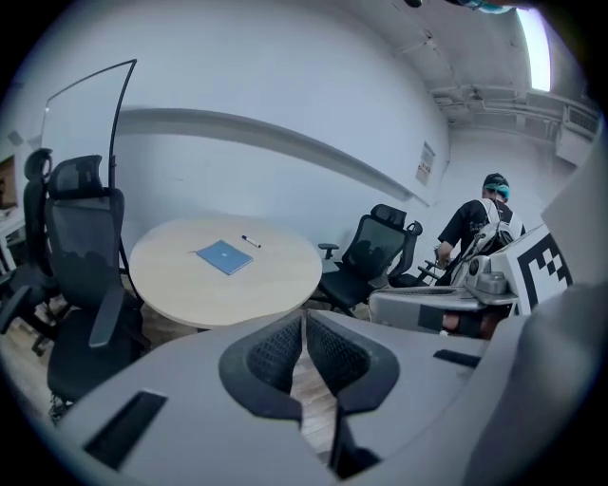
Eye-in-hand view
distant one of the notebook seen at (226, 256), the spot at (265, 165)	spot at (265, 165)
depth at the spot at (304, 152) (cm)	113.3
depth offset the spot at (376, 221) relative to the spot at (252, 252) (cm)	64.8
